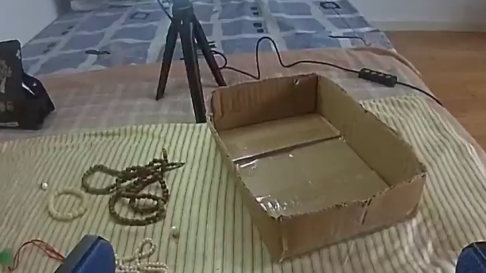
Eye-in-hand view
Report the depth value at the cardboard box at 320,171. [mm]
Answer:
roughly 486 millimetres
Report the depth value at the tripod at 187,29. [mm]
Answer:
roughly 587 millimetres
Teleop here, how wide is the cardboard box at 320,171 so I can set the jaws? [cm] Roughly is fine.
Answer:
roughly 19 centimetres
